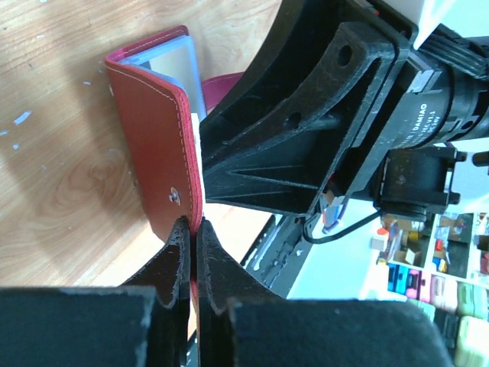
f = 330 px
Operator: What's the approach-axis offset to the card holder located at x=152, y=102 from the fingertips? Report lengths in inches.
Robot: 1.1 in.
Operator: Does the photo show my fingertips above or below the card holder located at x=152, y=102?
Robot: Below.
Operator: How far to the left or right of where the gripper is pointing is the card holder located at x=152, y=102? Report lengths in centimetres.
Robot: 1.7 cm left.
